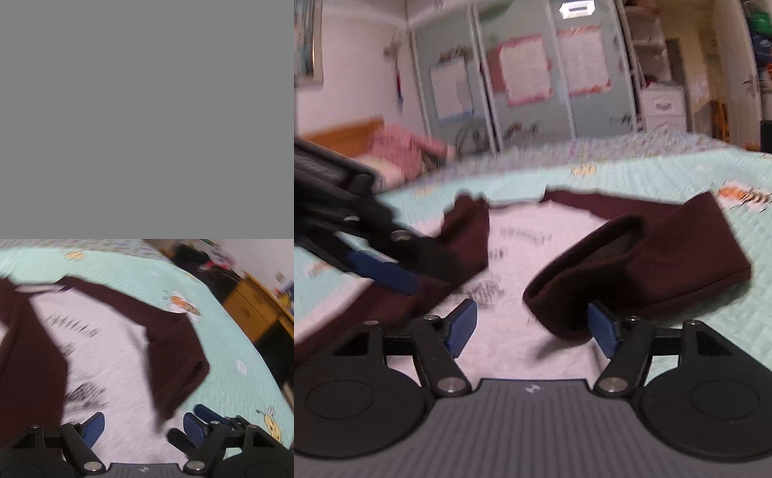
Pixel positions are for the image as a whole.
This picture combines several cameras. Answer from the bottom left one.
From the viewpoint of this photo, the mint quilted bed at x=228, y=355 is 18 inches away.
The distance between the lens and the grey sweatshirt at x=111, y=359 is 11 inches.
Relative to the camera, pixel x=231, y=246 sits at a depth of 61 inches.
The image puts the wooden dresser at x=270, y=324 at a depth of 38 inches.
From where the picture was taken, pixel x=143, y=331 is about 13 inches away.
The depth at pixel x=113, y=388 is 9 inches.
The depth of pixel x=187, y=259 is 58 inches.
